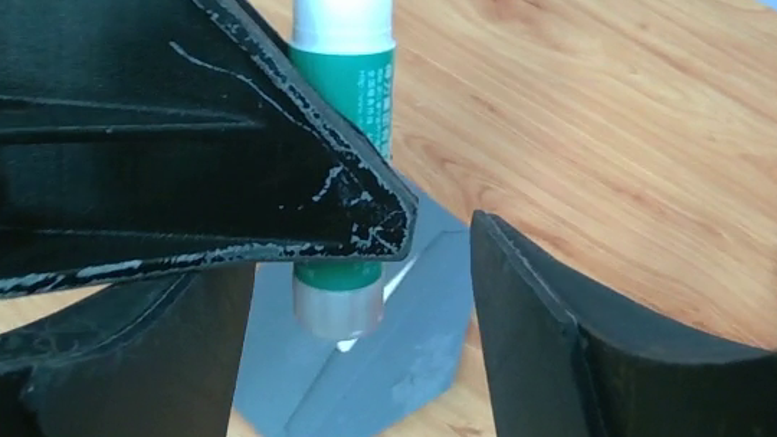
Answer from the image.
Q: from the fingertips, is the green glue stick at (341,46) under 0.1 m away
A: Yes.
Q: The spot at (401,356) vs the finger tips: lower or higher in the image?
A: The spot at (401,356) is lower in the image.
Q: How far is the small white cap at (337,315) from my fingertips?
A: My estimate: 3.1 cm.
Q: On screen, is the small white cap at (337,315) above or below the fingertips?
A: The small white cap at (337,315) appears below the fingertips in the image.
